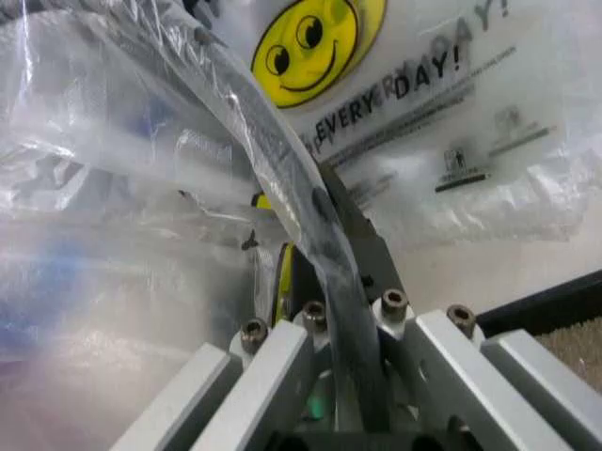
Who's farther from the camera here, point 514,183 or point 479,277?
point 479,277
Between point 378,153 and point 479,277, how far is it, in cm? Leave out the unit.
18.6
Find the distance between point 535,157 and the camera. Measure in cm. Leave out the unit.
22.9
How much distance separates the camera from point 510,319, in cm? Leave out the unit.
38.2
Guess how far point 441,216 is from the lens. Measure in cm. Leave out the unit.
28.7
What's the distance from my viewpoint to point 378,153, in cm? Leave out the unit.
28.3
